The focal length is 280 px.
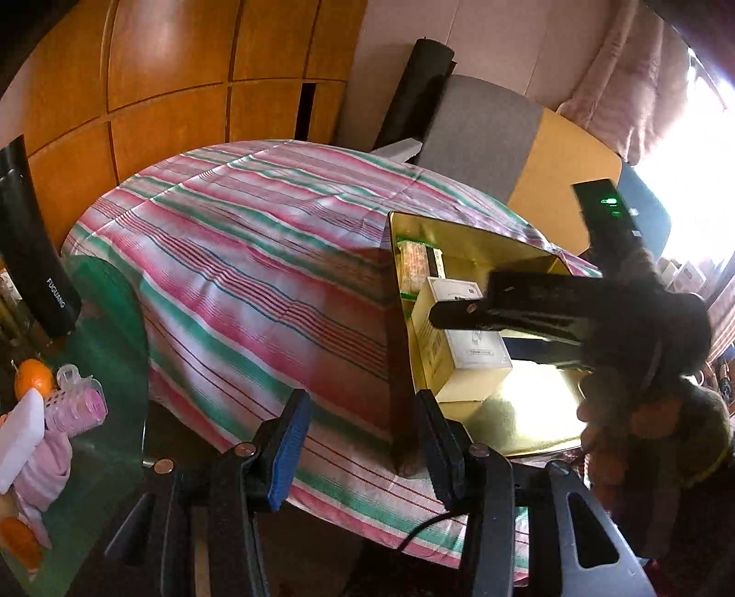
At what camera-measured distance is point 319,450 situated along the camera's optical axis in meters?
0.177

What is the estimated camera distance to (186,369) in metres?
0.190

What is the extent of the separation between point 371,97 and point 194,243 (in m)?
1.233

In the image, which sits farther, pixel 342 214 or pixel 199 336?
pixel 342 214

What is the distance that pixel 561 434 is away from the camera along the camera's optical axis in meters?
0.213

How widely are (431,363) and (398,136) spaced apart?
1.056 metres

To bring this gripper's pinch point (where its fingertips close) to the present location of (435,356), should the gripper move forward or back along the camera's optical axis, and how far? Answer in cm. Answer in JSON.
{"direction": "forward", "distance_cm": 7.1}

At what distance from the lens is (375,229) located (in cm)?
36.9

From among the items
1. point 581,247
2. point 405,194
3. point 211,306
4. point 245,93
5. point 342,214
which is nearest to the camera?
point 211,306

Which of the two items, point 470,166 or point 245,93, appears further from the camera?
point 470,166

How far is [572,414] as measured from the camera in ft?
0.751

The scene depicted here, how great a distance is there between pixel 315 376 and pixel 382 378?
0.174 feet

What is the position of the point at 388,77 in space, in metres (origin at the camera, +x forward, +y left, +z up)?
(0.931, -0.119, 1.107)

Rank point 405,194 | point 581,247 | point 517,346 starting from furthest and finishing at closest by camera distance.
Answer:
1. point 581,247
2. point 405,194
3. point 517,346

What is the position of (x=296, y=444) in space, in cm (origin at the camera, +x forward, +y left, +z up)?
(9.0, 2.3, -4.3)

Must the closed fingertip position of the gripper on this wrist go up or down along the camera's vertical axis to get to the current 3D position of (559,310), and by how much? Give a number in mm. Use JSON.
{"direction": "up", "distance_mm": 39}

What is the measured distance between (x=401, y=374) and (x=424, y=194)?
1.325ft

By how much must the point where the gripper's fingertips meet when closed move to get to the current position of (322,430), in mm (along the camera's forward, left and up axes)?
(56, 28, -42)

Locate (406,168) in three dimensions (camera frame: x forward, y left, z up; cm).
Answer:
(51.4, -9.0, 31.0)

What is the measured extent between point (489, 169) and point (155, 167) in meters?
1.016

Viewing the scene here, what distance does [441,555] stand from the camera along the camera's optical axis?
147 mm

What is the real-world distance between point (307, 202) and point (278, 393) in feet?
0.963

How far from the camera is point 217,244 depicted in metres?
0.291

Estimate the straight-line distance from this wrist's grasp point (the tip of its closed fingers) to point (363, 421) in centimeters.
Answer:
7.6

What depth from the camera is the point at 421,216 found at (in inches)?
12.54

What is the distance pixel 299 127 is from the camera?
931mm

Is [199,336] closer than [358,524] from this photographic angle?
No
